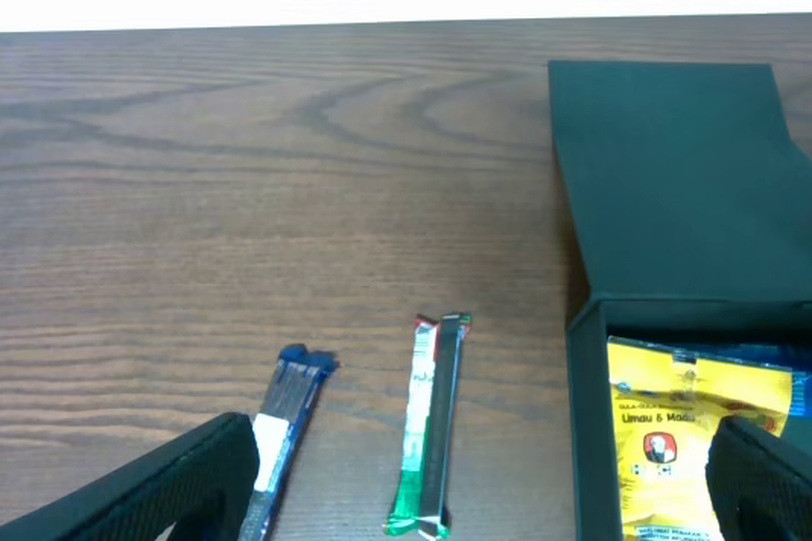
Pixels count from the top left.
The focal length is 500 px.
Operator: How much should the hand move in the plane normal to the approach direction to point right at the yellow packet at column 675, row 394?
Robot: right: 0.121m and down: 0.130m
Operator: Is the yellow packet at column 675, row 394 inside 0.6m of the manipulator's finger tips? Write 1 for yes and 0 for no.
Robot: 1
